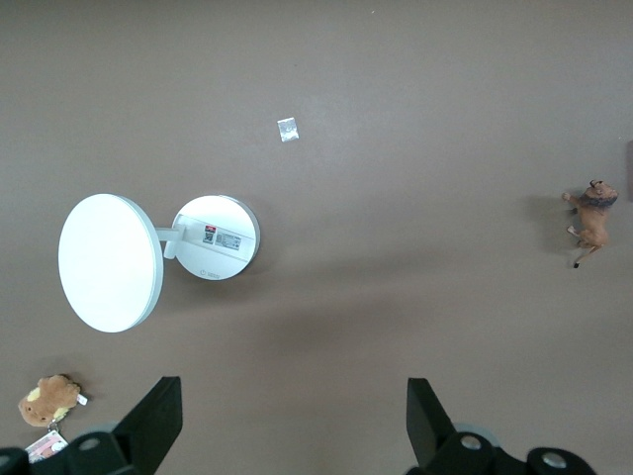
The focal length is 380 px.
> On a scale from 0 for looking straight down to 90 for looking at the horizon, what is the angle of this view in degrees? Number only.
7
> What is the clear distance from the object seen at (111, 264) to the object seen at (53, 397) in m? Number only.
0.251
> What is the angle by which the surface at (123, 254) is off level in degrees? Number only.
18
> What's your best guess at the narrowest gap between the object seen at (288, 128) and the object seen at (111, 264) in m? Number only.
0.103
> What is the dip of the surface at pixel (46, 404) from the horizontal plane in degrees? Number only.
24
